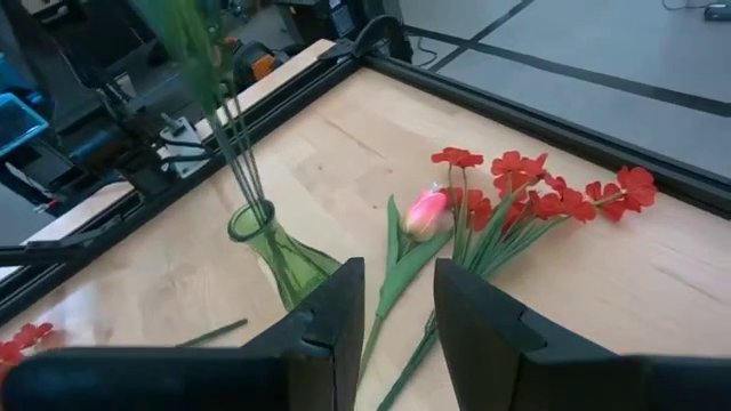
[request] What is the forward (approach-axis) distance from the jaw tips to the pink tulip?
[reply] 20.9 centimetres
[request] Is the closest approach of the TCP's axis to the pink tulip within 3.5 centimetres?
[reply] No
